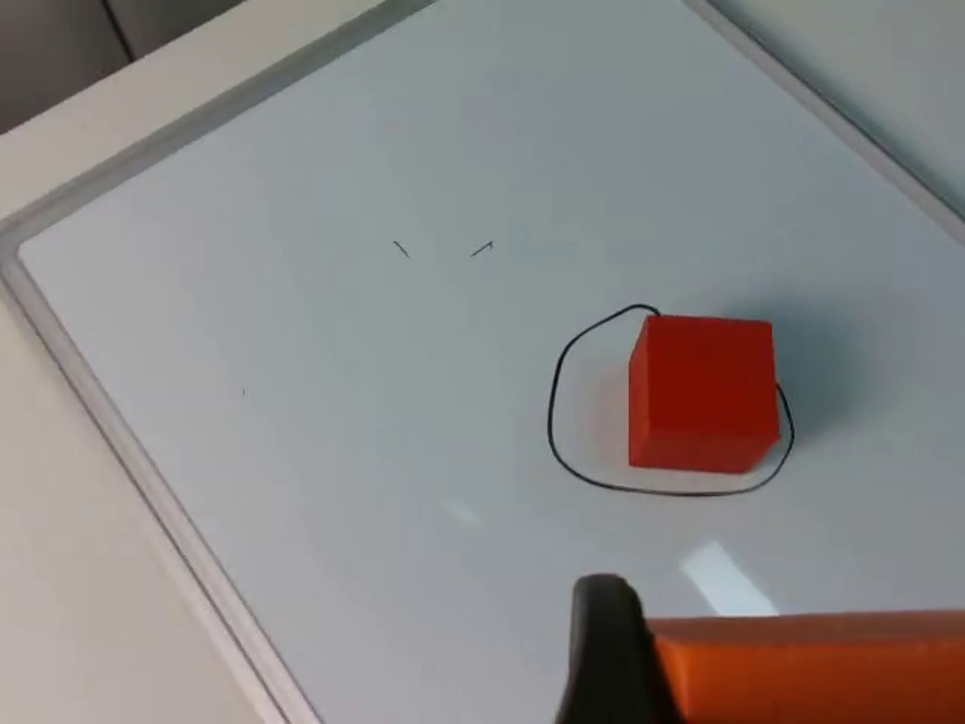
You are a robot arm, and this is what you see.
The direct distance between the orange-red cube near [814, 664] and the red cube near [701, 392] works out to 27.3 centimetres.
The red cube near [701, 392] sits 35.6 centimetres from the camera.
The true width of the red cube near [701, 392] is 6.4 centimetres.
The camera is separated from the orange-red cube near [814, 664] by 8.9 centimetres.
